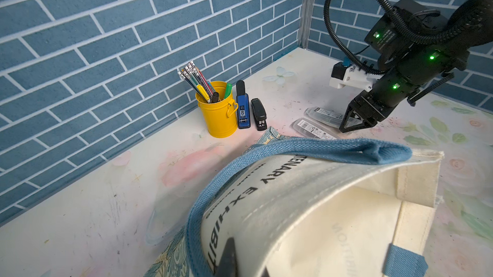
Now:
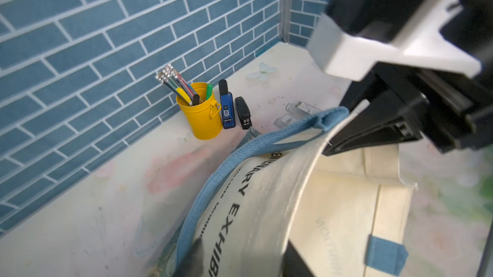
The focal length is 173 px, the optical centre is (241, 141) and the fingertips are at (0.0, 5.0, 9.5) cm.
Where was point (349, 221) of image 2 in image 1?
[369, 228]
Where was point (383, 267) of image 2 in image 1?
out of view
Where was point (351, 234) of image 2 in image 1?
[370, 241]
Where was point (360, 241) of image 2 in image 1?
[379, 249]
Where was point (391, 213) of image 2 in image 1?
[414, 224]
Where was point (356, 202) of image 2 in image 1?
[377, 210]
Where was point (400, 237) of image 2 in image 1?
[421, 249]
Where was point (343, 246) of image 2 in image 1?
[361, 254]
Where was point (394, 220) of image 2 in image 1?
[417, 231]
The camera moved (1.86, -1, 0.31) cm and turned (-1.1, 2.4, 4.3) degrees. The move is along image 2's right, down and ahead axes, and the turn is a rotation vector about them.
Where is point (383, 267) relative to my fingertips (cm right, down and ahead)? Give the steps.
Same point in image 1: out of view, so can't triangulate
Estimated depth ≈ 20.7 cm
Right of the camera ≈ 17.1 cm
Down from the camera ≈ 14.1 cm
Offset = (right, down, depth) − fingertips = (17.1, 14.1, 20.7) − (0.0, 5.0, 9.5) = (17.1, 9.1, 11.2) cm
Between the fingers? no
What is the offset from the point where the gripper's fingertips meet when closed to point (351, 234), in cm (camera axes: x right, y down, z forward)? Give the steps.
Same point in image 1: (370, 241)
Lens distortion: small
Corrected for the turn = (370, 241) rotated by (1.1, -2.4, -4.3) degrees = (364, 224)
Disparity in x = 364 − 351 = 13 px
Pixels from centre = 364 − 241 = 123 px
Depth = (focal length × move right − pixels from centre × move ahead) / disparity = (173 × 1.86 − 123 × 0.31) / 13 = (321.78 − 38.13) / 13 = 283.65 / 13 = 21.8 cm
Right of the camera ≈ 13.9 cm
Down from the camera ≈ 10.9 cm
Offset = (right, down, depth) − fingertips = (13.9, 10.9, 21.8) − (0.0, 5.0, 9.5) = (13.9, 5.9, 12.3) cm
Between the fingers? no
